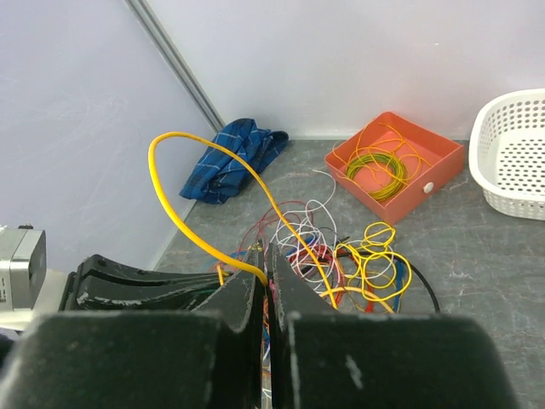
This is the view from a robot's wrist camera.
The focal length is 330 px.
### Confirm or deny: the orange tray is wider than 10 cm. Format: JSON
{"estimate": true}

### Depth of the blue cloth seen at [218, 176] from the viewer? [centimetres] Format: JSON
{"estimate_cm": 81.1}

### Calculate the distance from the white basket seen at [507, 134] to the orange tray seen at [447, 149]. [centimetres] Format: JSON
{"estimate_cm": 11.4}

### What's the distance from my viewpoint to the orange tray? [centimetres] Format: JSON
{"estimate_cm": 63.0}

